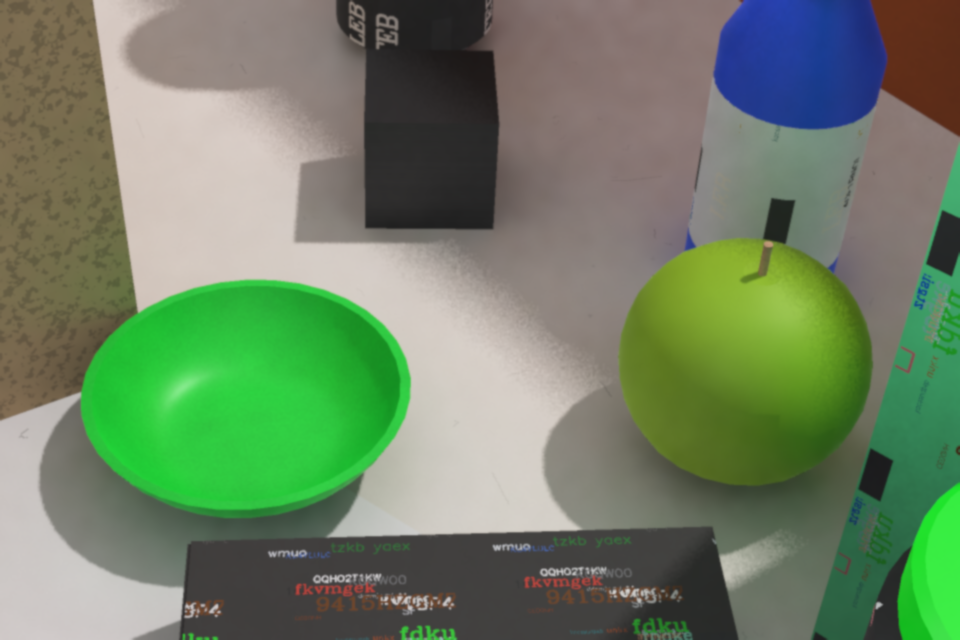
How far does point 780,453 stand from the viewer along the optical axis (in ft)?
1.37

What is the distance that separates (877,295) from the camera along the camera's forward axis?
51.8 cm

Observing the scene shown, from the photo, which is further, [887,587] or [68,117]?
[68,117]

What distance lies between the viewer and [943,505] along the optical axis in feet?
0.94

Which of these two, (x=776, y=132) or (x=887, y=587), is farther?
(x=776, y=132)

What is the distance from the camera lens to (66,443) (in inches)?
17.83

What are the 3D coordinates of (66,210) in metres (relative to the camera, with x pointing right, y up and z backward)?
(-0.113, 0.030, -0.426)

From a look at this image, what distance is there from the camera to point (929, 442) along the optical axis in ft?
1.15

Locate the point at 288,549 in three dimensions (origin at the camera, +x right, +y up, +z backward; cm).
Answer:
(-4.8, -5.7, -38.9)

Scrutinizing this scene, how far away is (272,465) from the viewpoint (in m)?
0.44

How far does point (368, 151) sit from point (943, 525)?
276 mm

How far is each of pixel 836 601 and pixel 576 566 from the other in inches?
2.67

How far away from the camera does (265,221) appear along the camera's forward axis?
53.4 cm

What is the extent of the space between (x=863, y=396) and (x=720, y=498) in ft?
0.17

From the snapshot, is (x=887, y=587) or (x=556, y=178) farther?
(x=556, y=178)

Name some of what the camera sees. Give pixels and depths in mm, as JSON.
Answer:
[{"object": "bowl", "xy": [246, 397], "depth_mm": 464}]

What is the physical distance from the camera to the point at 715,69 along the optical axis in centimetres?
47.4

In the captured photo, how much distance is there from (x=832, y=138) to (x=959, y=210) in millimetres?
153
